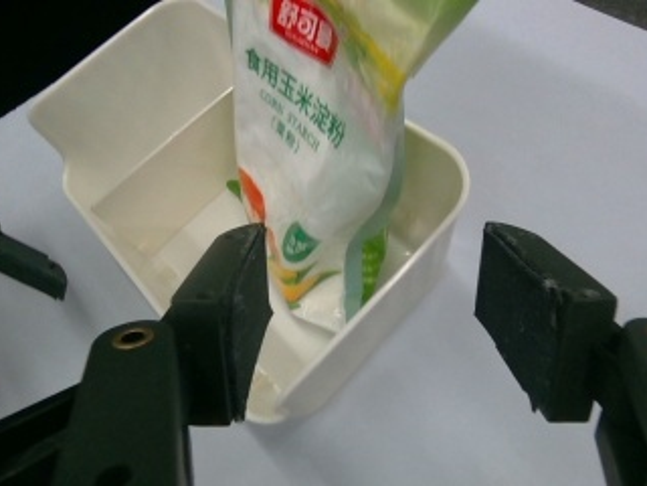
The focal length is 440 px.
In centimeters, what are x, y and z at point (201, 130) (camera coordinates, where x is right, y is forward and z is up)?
(-7.4, 27.4, 6.9)

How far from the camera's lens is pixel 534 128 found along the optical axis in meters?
0.281

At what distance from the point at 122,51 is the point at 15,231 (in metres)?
0.182

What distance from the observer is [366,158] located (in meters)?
0.167

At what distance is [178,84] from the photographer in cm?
31.1

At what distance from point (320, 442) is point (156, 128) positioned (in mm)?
235

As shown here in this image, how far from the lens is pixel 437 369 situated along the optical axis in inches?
9.09

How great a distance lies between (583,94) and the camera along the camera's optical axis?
11.13 inches

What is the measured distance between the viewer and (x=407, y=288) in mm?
203

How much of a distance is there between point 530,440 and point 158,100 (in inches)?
12.00

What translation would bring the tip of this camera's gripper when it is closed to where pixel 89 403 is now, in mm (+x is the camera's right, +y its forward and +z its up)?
(-45, -54, -14)

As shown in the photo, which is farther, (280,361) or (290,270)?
(280,361)

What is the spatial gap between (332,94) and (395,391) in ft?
0.503

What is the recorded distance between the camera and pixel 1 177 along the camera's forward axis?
39.4cm

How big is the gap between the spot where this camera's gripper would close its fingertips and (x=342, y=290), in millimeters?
135

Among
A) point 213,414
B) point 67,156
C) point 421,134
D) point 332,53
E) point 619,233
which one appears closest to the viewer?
point 213,414

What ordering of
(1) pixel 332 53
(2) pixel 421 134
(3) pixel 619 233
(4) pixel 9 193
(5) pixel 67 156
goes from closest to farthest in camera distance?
1. (1) pixel 332 53
2. (2) pixel 421 134
3. (3) pixel 619 233
4. (5) pixel 67 156
5. (4) pixel 9 193

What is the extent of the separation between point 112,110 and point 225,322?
0.270 metres

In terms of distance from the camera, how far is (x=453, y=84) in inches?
12.44

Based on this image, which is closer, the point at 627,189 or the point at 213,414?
the point at 213,414

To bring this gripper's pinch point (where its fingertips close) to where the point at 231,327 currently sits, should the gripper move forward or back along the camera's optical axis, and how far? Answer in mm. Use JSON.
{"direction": "back", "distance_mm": 39}

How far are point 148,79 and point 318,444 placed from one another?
9.85 inches

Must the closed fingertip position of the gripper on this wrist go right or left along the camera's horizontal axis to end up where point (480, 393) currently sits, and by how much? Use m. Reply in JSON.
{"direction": "right", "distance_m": 0.065}

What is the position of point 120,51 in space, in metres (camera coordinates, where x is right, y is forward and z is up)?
(-0.125, 0.277, 0.118)

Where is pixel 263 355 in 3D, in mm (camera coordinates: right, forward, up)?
(-35, 260, -66)

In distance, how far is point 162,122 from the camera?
31.8 cm

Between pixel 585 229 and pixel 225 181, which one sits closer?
pixel 585 229
